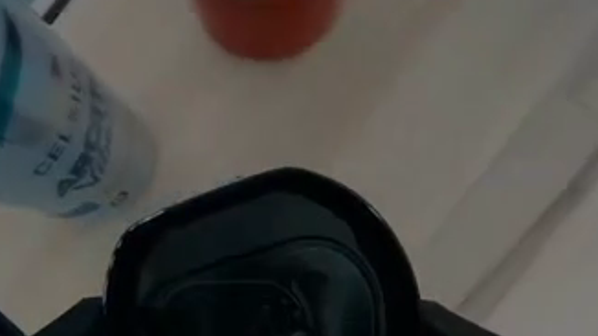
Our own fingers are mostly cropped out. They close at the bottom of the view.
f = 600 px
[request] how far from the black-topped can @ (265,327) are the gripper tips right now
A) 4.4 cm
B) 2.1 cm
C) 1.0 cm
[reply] C
